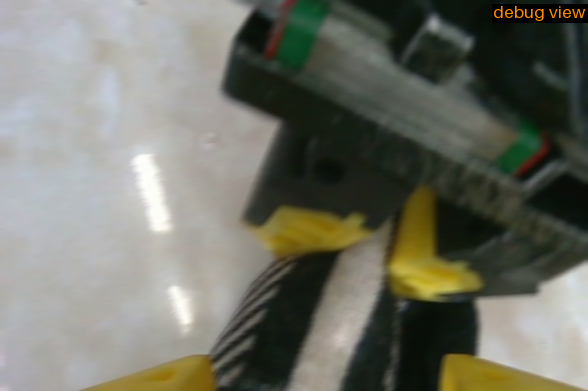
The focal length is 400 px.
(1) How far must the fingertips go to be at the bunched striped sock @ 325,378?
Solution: 0.001 m
